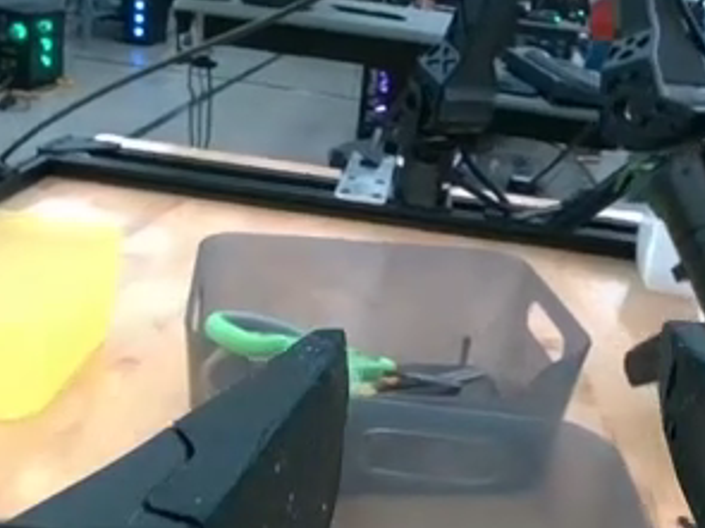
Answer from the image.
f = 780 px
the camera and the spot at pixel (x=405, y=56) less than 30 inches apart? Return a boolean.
False
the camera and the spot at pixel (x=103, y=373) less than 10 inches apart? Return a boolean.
False
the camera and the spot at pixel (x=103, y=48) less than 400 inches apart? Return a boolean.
True
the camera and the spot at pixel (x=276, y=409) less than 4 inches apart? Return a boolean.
True
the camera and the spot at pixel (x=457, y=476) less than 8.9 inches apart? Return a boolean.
False
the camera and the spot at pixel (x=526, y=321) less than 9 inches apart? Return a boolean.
False
